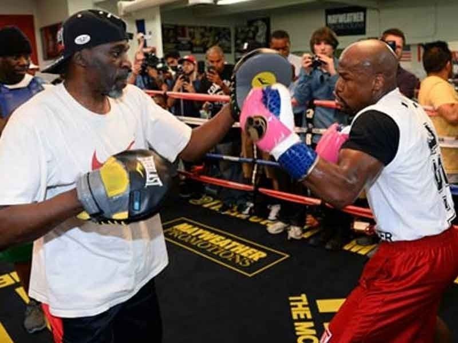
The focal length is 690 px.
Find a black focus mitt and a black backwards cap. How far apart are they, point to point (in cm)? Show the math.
Black focus mitt: at (125, 187), depth ≈ 204.2 cm
Black backwards cap: at (87, 34), depth ≈ 223.2 cm
Gap across the image ≈ 51.5 cm
Depth gap = 223.2 - 204.2 = 19.0 cm
Distance = sqrt(gap across the image^2 + depth gap^2) = sqrt(51.5^2 + 19.0^2) = 54.9 cm
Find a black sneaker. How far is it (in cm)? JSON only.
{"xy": [34, 317], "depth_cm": 341.5}
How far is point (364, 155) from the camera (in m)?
2.36
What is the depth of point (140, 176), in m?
2.07
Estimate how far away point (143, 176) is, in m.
2.08
